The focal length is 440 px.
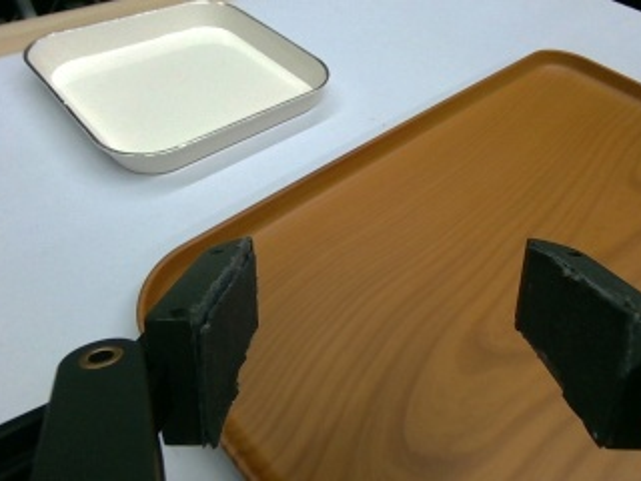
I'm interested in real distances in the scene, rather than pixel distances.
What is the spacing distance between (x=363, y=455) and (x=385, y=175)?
151 mm

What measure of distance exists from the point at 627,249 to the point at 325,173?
169 millimetres

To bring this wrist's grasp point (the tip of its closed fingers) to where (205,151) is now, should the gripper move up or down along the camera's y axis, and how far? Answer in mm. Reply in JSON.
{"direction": "up", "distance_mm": 59}

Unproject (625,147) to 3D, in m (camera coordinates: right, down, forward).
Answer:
(0.209, -0.064, 0.281)

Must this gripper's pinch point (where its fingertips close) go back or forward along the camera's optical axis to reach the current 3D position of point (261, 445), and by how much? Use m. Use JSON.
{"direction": "forward", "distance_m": 0.043}

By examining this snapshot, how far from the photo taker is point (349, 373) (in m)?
0.17

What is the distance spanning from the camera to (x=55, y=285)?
7.92 inches

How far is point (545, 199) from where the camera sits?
0.24 m

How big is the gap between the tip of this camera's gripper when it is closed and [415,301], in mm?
91

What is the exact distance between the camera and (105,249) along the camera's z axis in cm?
21.5

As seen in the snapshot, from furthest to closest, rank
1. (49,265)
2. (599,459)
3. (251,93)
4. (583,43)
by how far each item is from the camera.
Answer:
(583,43) → (251,93) → (49,265) → (599,459)

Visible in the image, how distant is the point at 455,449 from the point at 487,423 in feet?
0.06

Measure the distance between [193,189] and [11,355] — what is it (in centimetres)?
11.0

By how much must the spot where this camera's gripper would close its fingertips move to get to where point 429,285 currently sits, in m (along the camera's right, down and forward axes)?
(0.034, 0.014, 0.090)

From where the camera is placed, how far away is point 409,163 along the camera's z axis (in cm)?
25.8

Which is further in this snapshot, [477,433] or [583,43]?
[583,43]

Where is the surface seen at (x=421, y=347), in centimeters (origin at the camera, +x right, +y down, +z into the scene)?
(4.3, 4.6, 18.2)

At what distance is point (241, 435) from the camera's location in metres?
0.16

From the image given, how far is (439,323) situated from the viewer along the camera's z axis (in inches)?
7.47

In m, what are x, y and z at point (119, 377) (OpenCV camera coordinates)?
(-0.028, 0.019, 0.063)

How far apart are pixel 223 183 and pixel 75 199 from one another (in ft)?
0.25

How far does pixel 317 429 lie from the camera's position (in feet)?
0.53

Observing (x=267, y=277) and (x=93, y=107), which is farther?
(x=93, y=107)

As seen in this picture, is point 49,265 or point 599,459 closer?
point 599,459

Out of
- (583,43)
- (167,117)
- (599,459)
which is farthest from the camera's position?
(583,43)

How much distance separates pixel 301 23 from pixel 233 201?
215mm

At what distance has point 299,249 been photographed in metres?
0.21
